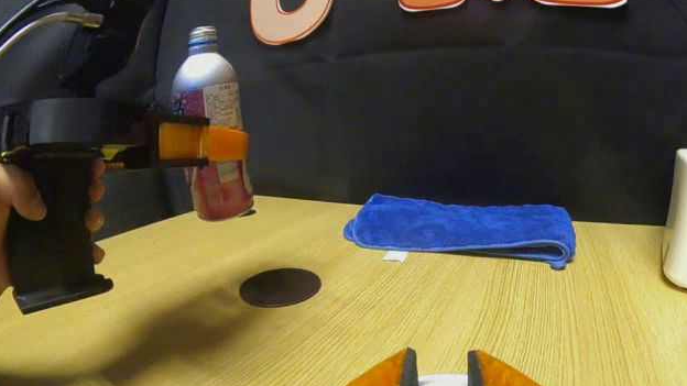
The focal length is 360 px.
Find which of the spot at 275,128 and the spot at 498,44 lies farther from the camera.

the spot at 275,128

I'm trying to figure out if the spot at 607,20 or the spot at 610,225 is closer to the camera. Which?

the spot at 607,20

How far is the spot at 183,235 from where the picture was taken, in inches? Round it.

25 inches

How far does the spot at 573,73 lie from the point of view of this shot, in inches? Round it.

16 inches

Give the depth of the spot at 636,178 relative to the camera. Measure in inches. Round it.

15 inches

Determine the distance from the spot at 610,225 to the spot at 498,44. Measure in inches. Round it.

15 inches

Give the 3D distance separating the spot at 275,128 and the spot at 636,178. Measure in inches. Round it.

28 inches

